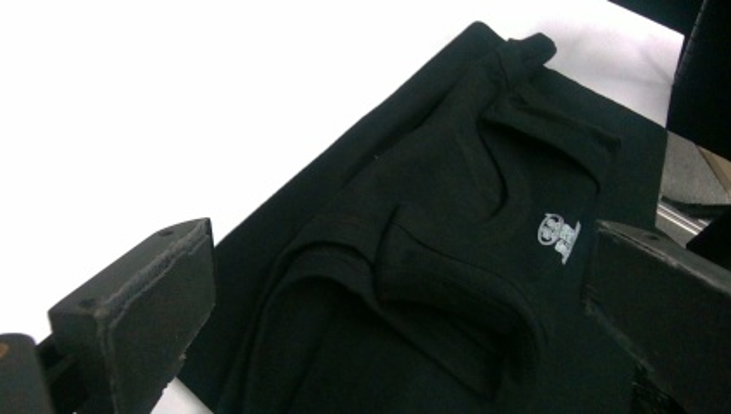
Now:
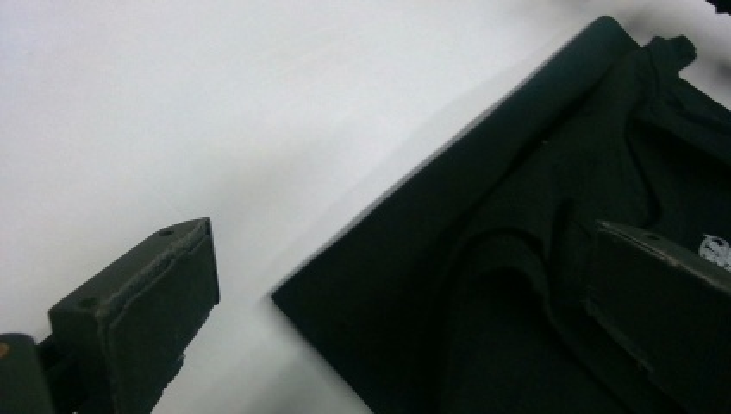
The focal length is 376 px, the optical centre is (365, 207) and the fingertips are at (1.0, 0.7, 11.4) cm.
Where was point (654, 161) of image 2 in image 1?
[506, 153]
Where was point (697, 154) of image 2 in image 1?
[537, 143]
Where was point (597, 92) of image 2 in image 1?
[443, 101]
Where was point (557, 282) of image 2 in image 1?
[380, 279]
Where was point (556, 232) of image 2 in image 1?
[382, 235]
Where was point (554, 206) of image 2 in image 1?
[384, 212]
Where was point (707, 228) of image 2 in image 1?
[548, 208]
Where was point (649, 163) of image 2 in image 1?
[501, 155]
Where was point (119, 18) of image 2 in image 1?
out of view
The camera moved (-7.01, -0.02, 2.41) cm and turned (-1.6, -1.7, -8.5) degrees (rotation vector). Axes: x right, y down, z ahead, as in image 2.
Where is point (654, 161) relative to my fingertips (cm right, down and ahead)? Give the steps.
Match in image 1: (506, 153)
Lens distortion: small
Corrected for the turn = (506, 153) rotated by (1.6, 1.7, 8.5) degrees = (527, 164)
Shift in x = 527 - 654 = -127 px
Pixels from centre = 527 - 365 = 162 px
Depth = (focal length · move right - pixels from centre · move ahead) / shift = (376 · (-7.01) - 162 · 2.41) / (-127) = (-2635.76 - 390.42) / (-127) = -3026.18 / (-127) = 23.8 cm
Right of the camera ≈ 18.5 cm
Down from the camera ≈ -3.0 cm
Offset = (right, down, depth) - fingertips = (18.5, -3.0, 23.8) - (1.0, 0.7, 11.4) = (17.5, -3.7, 12.4) cm
Between the fingers? no
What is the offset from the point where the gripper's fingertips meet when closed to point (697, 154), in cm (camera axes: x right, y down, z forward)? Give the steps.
Match in image 1: (537, 143)
Lens distortion: small
Corrected for the turn = (537, 143) rotated by (1.6, 1.7, 8.5) degrees = (560, 159)
Shift in x = 560 - 697 = -137 px
Pixels from centre = 560 - 365 = 195 px
Depth = (focal length · move right - pixels from centre · move ahead) / shift = (376 · (-7.01) - 195 · 2.41) / (-137) = (-2635.76 - 469.95) / (-137) = -3105.71 / (-137) = 22.7 cm
Right of the camera ≈ 20.3 cm
Down from the camera ≈ -3.2 cm
Offset = (right, down, depth) - fingertips = (20.3, -3.2, 22.7) - (1.0, 0.7, 11.4) = (19.3, -3.9, 11.3) cm
Between the fingers? no
